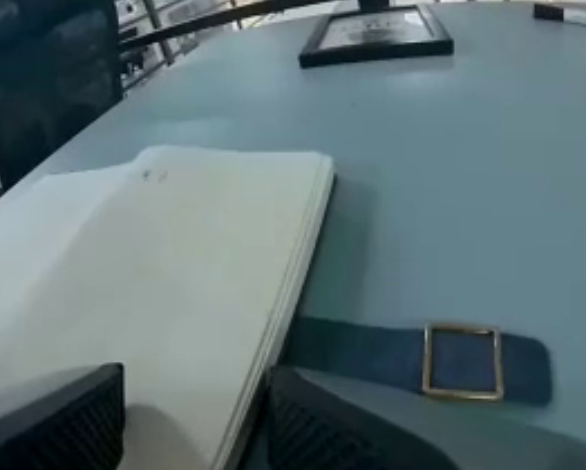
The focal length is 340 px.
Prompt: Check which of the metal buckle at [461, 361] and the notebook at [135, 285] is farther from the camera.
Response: notebook

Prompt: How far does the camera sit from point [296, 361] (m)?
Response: 0.116

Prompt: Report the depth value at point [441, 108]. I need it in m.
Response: 0.228

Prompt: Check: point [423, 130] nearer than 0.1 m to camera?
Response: No

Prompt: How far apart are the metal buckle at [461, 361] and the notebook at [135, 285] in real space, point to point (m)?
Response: 0.126

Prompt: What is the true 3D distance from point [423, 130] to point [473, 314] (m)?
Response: 0.132

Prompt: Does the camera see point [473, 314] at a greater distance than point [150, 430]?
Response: Yes

